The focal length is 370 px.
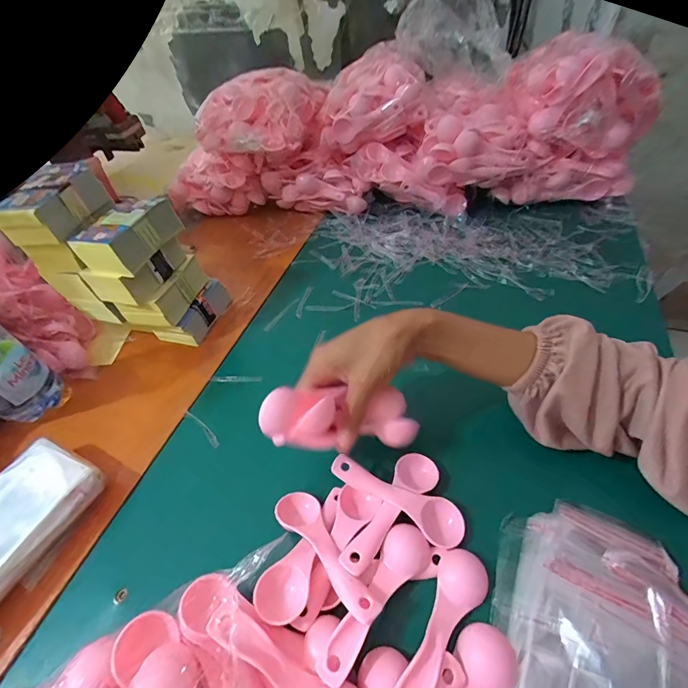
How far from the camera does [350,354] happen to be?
0.285m

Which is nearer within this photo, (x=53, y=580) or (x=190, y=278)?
(x=53, y=580)

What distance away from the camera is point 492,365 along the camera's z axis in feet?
0.971

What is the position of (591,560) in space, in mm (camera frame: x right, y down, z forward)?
(176, 155, 262)

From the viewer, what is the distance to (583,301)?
0.460 metres

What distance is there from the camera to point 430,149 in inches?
21.90

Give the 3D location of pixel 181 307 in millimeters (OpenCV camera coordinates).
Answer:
(-198, -45, 450)

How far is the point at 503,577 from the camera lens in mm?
270

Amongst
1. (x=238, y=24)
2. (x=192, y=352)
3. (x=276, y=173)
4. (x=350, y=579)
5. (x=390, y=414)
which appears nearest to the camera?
(x=350, y=579)

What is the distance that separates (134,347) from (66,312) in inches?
3.81

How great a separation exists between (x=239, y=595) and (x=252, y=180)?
594 millimetres

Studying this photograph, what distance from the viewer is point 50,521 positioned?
1.006 ft

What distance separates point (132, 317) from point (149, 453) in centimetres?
16.6

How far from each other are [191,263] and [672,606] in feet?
1.774

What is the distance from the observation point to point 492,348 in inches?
11.28

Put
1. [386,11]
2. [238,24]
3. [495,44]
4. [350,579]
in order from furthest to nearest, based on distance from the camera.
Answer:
[238,24]
[386,11]
[495,44]
[350,579]

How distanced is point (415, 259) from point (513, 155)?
7.56 inches

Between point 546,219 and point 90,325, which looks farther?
point 546,219

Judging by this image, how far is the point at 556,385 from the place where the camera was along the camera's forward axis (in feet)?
0.893

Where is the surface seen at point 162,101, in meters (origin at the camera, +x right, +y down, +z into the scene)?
(-0.700, -0.936, 1.418)

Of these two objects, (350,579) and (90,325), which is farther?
(90,325)

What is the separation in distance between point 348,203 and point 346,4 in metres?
0.864

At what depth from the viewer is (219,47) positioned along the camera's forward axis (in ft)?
4.045
